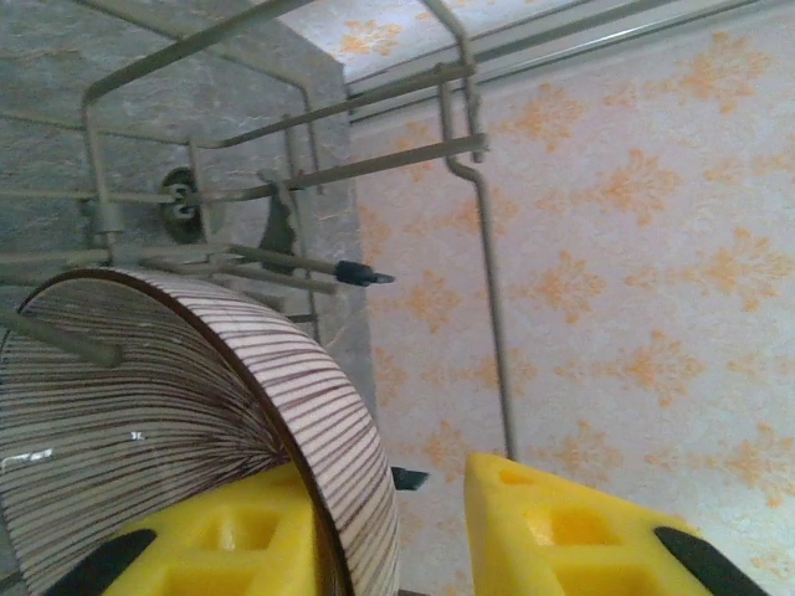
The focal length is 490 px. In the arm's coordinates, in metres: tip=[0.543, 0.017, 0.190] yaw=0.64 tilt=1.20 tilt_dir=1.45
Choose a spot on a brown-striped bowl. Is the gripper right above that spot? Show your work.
Brown-striped bowl: pixel (186, 397)
Spot straight below the gripper: (90, 461)
Error right in the image ≈ 0.006 m
Error up in the image ≈ 0.018 m
Image right, in the arm's axes = (cos(yaw), sin(yaw)) = (cos(0.64), sin(0.64)) = (0.802, 0.597)
Image up, in the arm's axes = (-sin(yaw), cos(yaw)) = (-0.597, 0.802)
Move = error right × image right + error up × image up = 0.006 × (0.802, 0.597) + 0.018 × (-0.597, 0.802) = (-0.006, 0.018) m
New position = tip + move = (0.543, 0.017) + (-0.006, 0.018) = (0.537, 0.035) m
Length of the move = √((-0.006)² + 0.018²) = 0.019 m
Lined up (within 0.02 m)? 0.019 < 0.02, so yes
